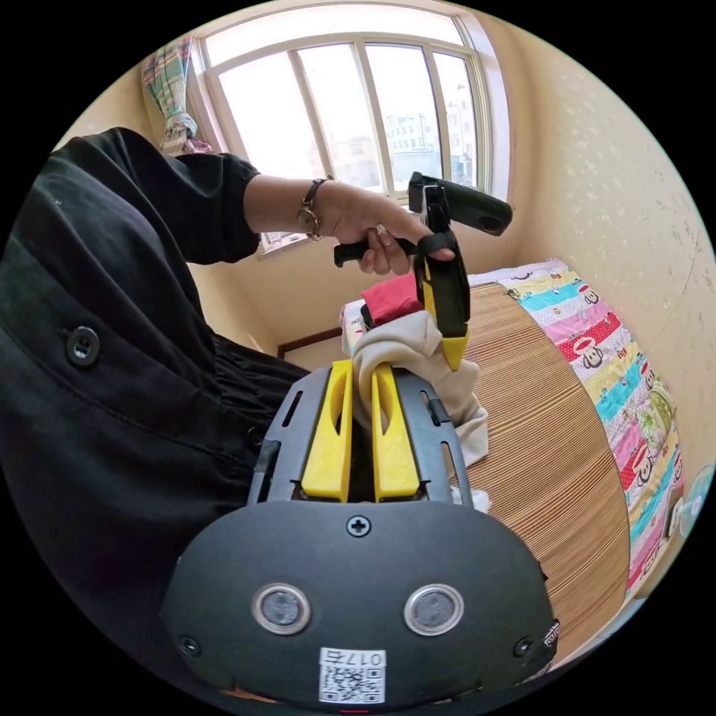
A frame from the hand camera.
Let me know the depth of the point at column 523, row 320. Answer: The point at column 523, row 320 sits about 80.7 centimetres away.
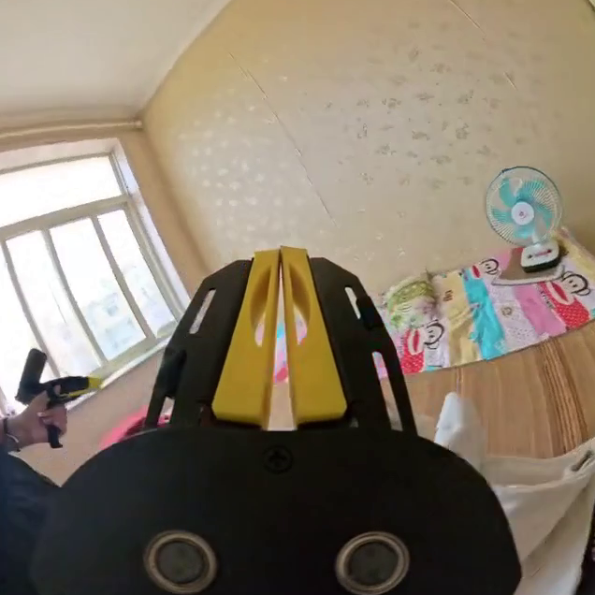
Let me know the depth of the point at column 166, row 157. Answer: The point at column 166, row 157 sits about 207.3 centimetres away.
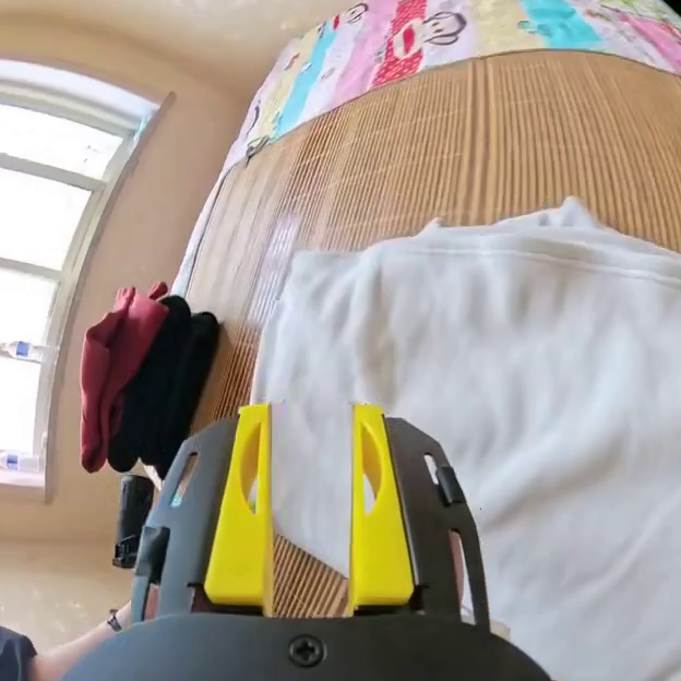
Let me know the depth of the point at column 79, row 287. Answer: The point at column 79, row 287 sits about 96.4 centimetres away.
